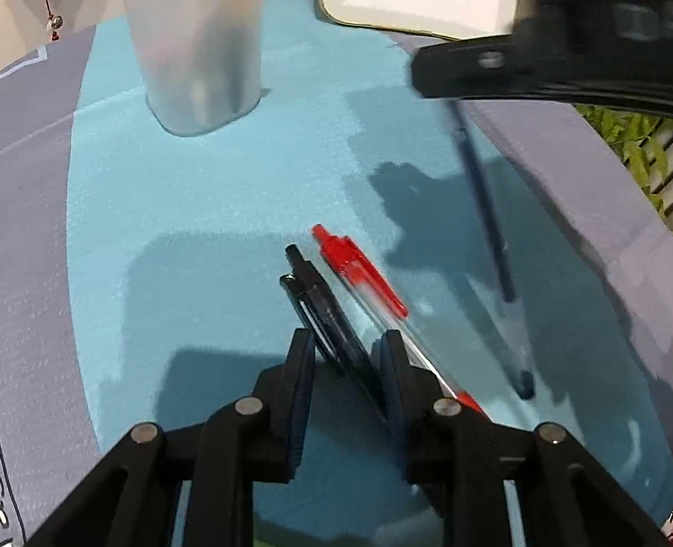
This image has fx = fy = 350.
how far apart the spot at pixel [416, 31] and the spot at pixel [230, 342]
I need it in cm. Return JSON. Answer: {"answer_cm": 29.4}
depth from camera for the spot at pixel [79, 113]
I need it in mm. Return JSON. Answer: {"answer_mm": 171}
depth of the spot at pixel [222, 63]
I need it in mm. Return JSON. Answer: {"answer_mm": 141}
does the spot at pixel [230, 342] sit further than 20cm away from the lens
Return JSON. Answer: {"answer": false}
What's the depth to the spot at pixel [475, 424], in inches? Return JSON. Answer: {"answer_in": 2.8}
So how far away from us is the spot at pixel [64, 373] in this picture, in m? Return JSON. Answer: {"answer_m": 0.108}
